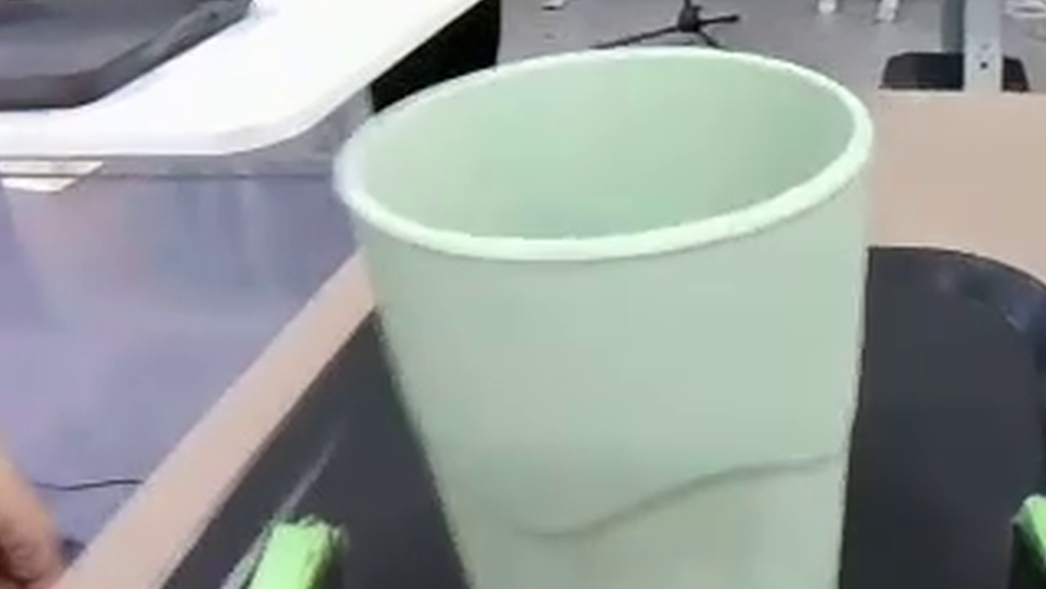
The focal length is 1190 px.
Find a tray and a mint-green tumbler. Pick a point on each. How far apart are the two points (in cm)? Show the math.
Tray: at (70, 44), depth: about 89.7 cm
Mint-green tumbler: at (692, 291), depth: about 16.2 cm
Offset in the image plane: about 52.8 cm
Depth offset = 89.7 - 16.2 = 73.5 cm
Total distance = sqrt(offset in the image plane^2 + depth offset^2) = sqrt(52.8^2 + 73.5^2) = 90.5 cm
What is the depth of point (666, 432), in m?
0.174
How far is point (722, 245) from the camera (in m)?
0.161
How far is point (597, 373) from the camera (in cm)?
16.6
